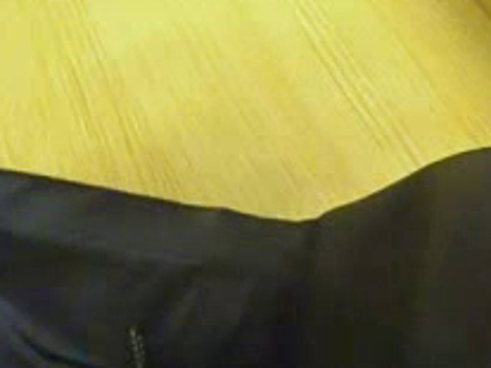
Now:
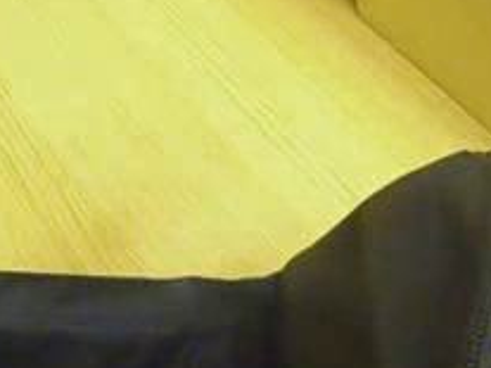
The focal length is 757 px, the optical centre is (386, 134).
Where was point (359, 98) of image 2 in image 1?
[440, 60]
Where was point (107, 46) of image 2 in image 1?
out of view
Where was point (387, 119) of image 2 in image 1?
[465, 87]
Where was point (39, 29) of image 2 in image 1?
out of view
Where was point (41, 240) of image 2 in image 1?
[85, 160]
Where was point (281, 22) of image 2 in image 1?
out of view
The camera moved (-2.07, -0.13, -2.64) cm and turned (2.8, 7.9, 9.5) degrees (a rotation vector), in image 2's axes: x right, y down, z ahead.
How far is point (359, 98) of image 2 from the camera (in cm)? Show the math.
Match in image 1: (440, 60)
Lens distortion: too large to triangulate
Estimated depth ≈ 50.9 cm
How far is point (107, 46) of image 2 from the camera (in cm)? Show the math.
Match in image 1: out of view, so can't triangulate
Estimated depth ≈ 51.6 cm
